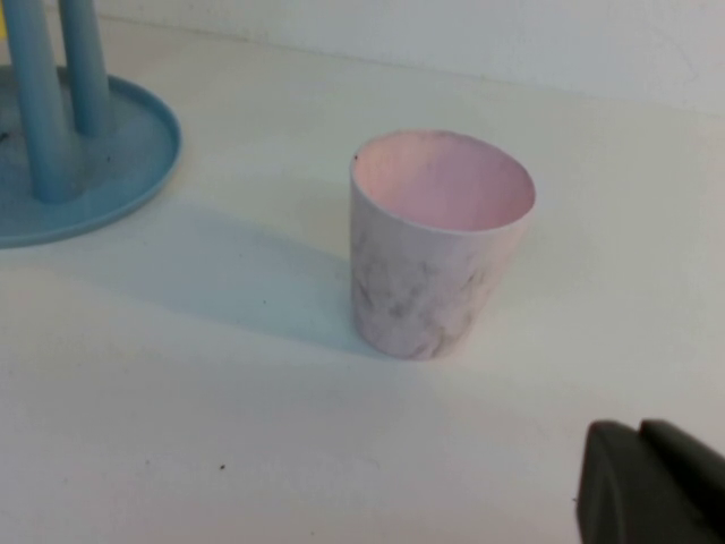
The z-distance from the camera to the pink cup @ (436, 240) is 9.9 in.
The z-distance from the camera to the spot at (198, 509) is 9.7 in.
The z-distance from the camera to the spot at (35, 464) is 9.9 in.
The z-distance from the camera to the spot at (271, 163) is 16.7 in.
The z-distance from the camera to the spot at (156, 171) is 15.6 in.
The z-distance from the camera to the spot at (487, 94) is 21.4 in.
